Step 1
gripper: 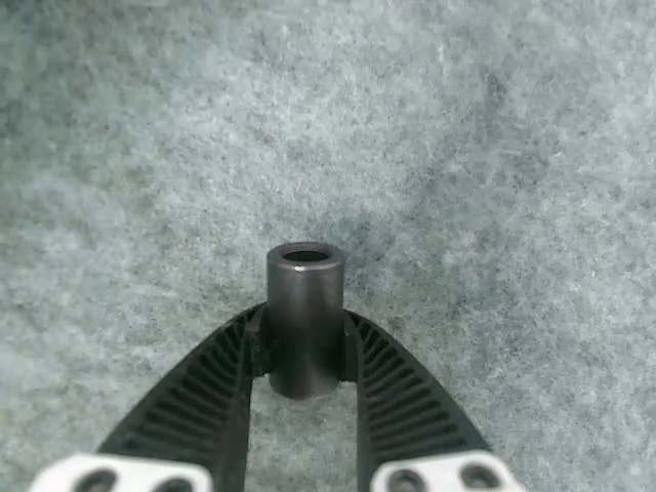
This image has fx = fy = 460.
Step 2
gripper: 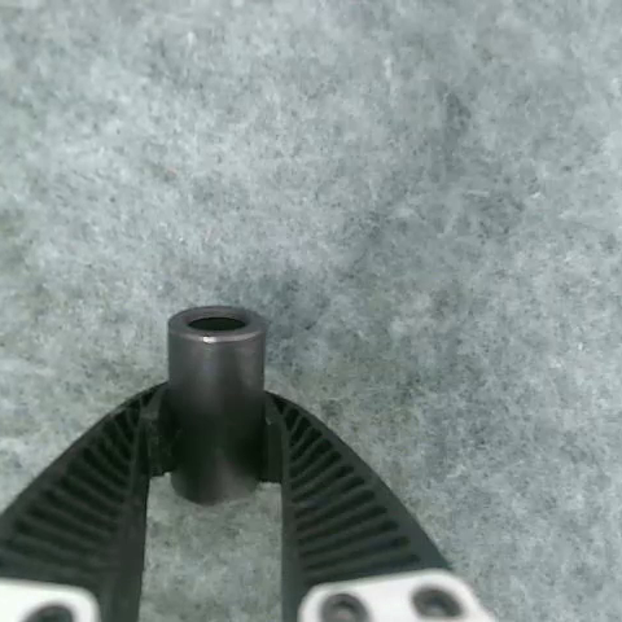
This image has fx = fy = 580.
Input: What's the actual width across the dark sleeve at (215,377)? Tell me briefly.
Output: My estimate is 2 centimeters.
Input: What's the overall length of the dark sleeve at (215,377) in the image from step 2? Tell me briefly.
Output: I'd guess 4 centimeters.
